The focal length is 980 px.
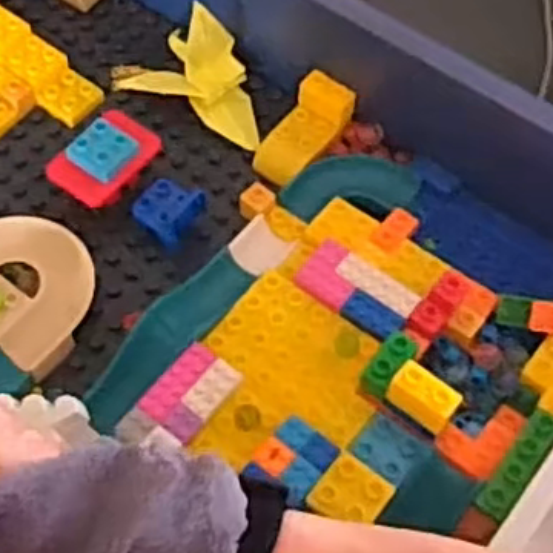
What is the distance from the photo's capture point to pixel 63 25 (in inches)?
26.79

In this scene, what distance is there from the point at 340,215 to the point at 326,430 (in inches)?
5.22

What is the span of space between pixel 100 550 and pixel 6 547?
0.035 meters

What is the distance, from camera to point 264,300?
0.540 meters

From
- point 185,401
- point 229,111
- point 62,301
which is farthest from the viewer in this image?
point 229,111

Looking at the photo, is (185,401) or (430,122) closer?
(185,401)

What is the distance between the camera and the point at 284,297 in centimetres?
54.1

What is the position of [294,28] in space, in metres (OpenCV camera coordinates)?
(0.011, -0.156, 0.611)

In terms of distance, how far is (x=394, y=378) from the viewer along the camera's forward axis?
0.489m

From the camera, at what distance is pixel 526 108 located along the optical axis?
550 millimetres

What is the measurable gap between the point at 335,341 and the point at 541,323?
0.360 feet

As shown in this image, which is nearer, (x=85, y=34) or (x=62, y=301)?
(x=62, y=301)

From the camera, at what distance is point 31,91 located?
632 millimetres

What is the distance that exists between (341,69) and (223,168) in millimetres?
99

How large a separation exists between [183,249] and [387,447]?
17.6 centimetres

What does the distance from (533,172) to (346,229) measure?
109 millimetres

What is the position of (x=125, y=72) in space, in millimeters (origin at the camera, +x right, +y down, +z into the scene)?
(-101, -136, 648)

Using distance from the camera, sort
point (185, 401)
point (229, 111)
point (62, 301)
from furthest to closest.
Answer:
point (229, 111), point (62, 301), point (185, 401)

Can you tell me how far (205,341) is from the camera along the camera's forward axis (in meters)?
0.523

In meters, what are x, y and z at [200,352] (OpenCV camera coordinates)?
(-0.040, 0.040, 0.514)

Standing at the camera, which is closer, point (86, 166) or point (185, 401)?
point (185, 401)

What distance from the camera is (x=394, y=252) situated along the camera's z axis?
55.5cm

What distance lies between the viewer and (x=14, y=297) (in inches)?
21.58
